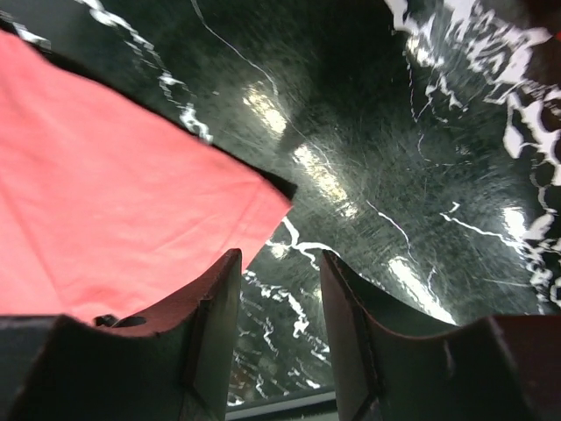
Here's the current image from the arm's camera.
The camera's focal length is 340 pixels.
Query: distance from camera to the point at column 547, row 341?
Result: 0.033 m.
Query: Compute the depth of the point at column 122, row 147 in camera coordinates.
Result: 0.189 m.
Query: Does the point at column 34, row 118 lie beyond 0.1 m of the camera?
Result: Yes.
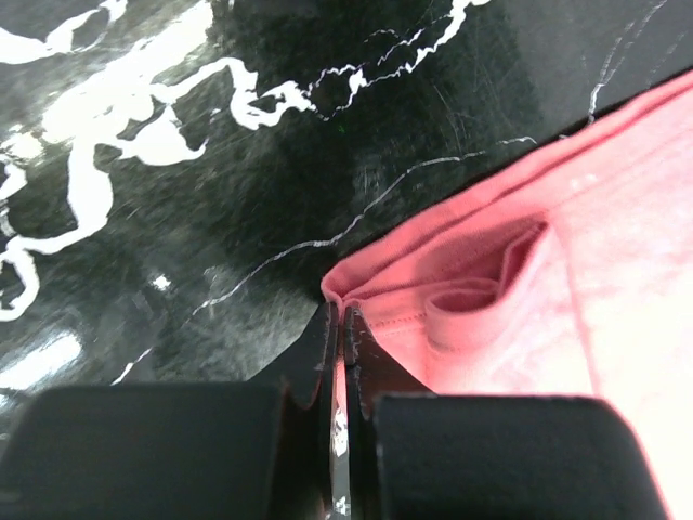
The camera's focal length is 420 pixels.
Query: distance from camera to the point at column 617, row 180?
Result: 0.156 m.
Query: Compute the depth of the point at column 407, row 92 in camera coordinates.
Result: 0.128 m.
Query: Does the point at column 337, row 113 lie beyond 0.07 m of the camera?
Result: Yes.
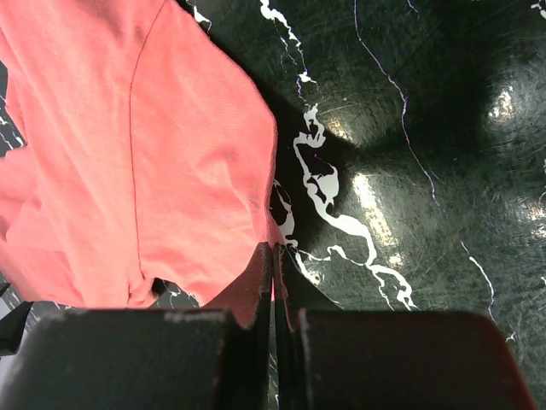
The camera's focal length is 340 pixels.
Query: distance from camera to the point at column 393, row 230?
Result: 0.186 m.
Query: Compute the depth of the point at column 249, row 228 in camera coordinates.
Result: 0.223 m.
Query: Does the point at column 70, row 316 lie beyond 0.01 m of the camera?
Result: Yes.
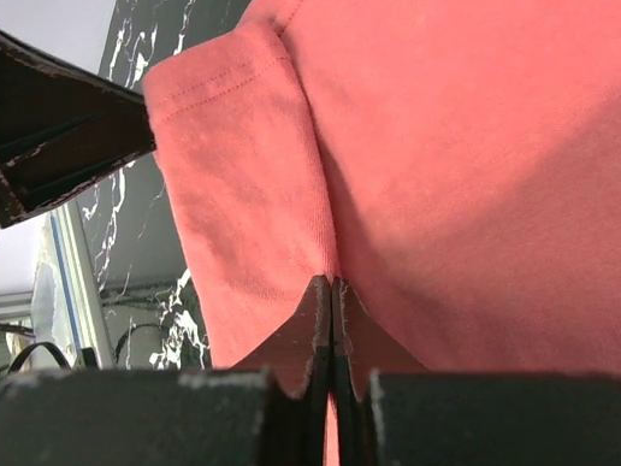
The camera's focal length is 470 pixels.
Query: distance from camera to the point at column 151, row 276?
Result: 0.314 m.
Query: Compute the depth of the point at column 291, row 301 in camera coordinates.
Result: 0.169 m.
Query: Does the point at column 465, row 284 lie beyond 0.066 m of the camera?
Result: Yes.
